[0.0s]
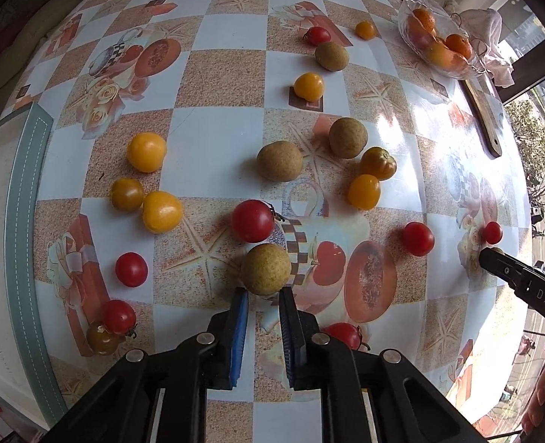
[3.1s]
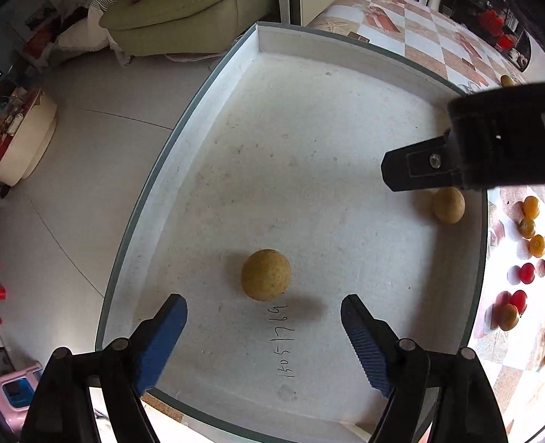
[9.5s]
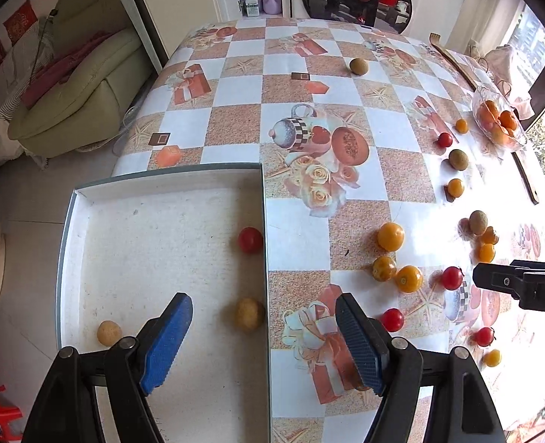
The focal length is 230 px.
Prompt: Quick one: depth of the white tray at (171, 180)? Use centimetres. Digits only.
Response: 20.4

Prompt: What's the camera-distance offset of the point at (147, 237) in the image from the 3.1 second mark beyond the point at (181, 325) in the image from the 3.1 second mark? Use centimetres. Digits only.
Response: 3.3

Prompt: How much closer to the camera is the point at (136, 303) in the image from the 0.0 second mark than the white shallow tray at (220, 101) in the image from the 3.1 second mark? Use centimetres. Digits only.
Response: 3.8

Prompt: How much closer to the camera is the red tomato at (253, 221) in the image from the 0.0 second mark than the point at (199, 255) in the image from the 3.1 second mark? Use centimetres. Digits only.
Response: 2.3

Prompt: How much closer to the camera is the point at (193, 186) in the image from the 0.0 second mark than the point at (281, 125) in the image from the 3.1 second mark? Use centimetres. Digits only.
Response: 2.7

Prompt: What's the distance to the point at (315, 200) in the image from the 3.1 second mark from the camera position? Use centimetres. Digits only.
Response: 14.5

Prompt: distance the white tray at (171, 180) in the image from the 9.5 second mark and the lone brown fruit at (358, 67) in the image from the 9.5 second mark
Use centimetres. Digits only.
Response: 29.4

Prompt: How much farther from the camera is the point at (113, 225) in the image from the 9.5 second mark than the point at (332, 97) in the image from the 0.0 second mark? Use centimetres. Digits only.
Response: 4.9

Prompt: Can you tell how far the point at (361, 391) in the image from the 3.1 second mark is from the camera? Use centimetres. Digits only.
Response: 11.2

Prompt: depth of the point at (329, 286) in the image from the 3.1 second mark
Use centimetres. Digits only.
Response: 13.1

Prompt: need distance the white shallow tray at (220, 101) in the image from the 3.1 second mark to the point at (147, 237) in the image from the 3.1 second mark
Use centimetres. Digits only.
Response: 11.3

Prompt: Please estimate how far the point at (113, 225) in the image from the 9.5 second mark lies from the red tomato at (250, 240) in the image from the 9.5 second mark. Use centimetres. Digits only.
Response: 15.3

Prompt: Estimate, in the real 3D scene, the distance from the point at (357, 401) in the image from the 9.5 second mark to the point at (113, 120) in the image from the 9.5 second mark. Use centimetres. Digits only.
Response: 116.8

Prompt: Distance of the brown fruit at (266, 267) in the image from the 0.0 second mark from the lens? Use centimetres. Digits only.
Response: 11.3

